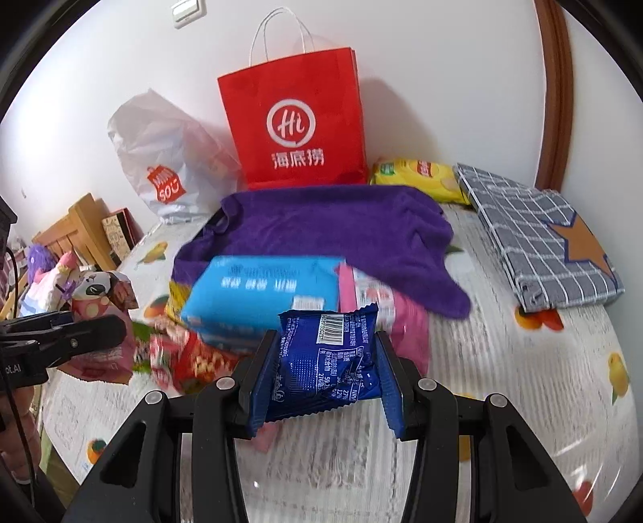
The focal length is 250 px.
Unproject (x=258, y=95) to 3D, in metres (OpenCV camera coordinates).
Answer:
(-0.110, -0.287, 0.312)

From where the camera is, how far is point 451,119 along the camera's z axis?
1.282 ft

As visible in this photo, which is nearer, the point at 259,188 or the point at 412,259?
the point at 412,259

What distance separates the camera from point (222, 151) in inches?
16.97

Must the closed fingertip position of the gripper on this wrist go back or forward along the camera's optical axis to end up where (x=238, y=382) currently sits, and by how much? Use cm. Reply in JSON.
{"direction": "back", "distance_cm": 5.1}

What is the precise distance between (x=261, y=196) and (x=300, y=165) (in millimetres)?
95

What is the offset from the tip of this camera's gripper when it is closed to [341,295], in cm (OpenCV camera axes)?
(1.0, -2.0, 6.7)

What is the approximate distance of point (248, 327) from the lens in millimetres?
198

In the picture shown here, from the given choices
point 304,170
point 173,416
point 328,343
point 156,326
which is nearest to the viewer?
point 173,416

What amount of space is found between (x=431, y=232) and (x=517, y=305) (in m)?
0.139

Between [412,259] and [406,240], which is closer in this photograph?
[412,259]

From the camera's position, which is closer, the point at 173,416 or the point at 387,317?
the point at 173,416

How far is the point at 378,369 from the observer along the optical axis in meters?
0.099

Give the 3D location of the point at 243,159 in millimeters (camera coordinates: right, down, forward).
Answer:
(-154, -210, 403)

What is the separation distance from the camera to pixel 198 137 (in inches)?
14.91

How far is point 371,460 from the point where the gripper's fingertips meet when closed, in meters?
0.113

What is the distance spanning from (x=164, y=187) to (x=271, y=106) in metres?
0.281

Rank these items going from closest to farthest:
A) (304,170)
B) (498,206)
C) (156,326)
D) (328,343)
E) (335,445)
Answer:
(328,343)
(335,445)
(156,326)
(498,206)
(304,170)

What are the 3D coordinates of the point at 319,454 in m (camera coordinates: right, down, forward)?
(-0.006, 0.141, 0.157)

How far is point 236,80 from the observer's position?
0.291 metres

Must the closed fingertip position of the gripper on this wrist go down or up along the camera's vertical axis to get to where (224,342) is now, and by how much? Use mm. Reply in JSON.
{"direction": "down", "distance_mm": 30}

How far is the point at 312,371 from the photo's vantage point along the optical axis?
0.095 meters

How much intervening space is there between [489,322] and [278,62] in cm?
44.7

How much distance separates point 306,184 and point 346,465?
41.1 cm

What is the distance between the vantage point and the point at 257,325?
196 millimetres

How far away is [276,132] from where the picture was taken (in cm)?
35.9
